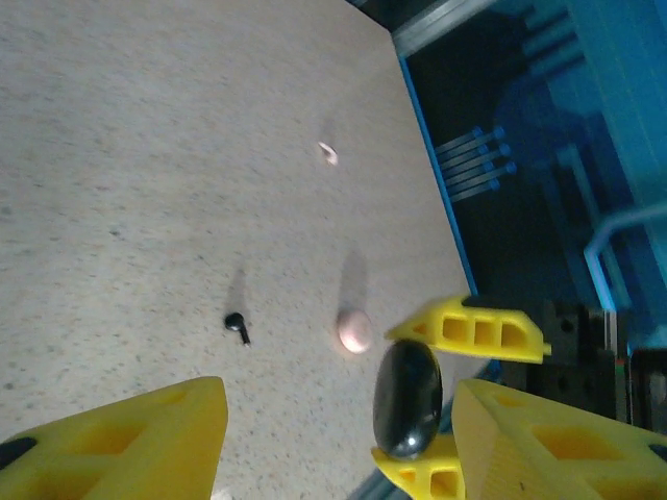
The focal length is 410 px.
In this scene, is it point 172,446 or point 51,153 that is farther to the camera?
point 51,153

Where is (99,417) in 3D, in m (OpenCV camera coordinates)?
(-0.041, 0.030, 0.071)

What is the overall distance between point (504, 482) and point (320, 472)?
36.2 centimetres

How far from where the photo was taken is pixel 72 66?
0.308 meters

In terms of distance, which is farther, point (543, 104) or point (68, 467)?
point (543, 104)

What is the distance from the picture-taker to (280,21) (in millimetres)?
548

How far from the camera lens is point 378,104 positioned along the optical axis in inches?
27.88

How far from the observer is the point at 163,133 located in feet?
1.159

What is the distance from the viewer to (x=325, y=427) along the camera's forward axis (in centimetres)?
40.1

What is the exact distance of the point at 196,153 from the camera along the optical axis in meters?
0.375

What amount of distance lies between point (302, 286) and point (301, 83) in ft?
0.933

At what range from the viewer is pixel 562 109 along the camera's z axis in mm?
727

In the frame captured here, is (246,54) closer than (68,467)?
No

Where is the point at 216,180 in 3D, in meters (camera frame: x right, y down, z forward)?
(-0.111, -0.065, 0.384)

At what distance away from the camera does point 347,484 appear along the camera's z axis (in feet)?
1.315

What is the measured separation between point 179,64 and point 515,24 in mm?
669

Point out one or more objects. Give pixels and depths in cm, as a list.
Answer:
- round glossy black puck [406,401]: 15.4 cm
- earbud [238,325]: 34.7 cm

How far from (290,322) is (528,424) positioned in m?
0.349
